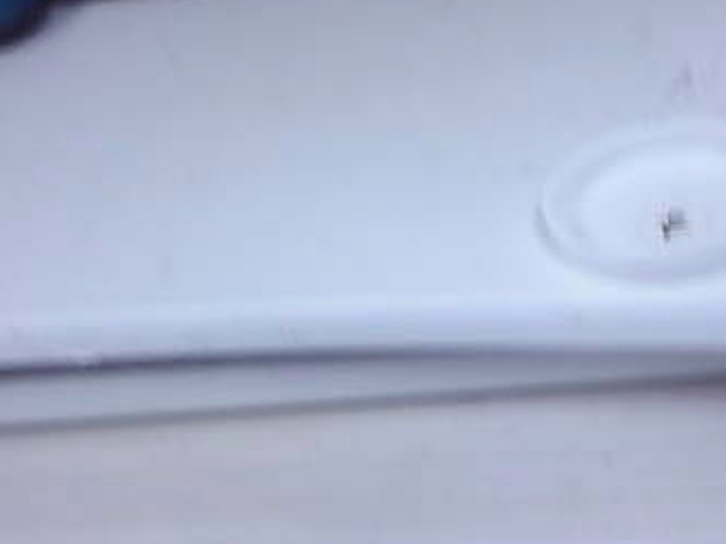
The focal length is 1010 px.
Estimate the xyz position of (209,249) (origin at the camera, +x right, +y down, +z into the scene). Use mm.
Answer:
(-46, -6, 322)

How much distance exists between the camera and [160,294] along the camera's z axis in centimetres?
30.9

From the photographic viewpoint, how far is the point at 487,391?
1.028 feet

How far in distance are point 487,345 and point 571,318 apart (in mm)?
24

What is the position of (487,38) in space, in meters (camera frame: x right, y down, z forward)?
(0.048, -0.090, 0.395)

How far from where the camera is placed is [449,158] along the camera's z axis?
12.98 inches

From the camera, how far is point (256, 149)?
0.368 meters

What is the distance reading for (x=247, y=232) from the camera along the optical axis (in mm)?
325

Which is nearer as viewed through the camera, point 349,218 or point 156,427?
point 349,218

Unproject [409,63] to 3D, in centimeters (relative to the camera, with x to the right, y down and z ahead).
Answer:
(1.8, -7.9, 39.4)

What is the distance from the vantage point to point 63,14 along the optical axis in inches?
20.83

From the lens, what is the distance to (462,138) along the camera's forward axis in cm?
33.8

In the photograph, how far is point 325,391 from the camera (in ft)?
1.015

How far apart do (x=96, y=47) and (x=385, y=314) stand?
264mm

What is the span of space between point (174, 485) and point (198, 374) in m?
0.037

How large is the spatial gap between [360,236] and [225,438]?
8.1 cm

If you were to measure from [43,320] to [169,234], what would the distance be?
1.85 inches

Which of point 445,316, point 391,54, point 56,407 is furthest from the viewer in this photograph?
point 391,54

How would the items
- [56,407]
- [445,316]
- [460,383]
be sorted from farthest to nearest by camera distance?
1. [56,407]
2. [460,383]
3. [445,316]

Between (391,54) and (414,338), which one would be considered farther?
(391,54)

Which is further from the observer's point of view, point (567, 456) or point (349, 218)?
point (349, 218)

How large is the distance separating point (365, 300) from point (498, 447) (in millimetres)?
62

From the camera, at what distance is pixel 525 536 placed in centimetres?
26.8
